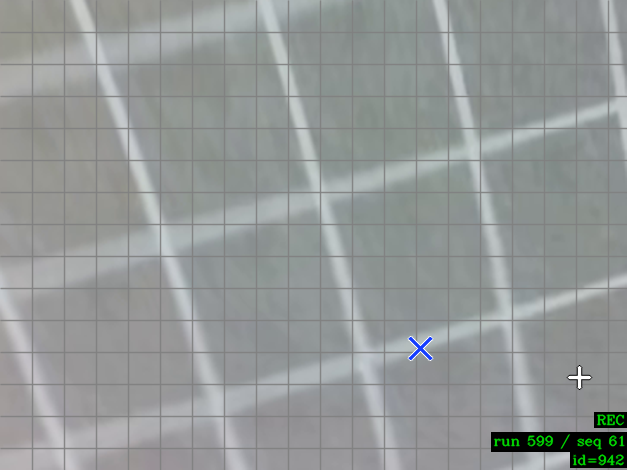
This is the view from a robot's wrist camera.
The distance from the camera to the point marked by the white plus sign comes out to 28.2 cm.
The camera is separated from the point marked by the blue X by 27.2 cm.
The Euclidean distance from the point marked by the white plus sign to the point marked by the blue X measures 4.6 cm.
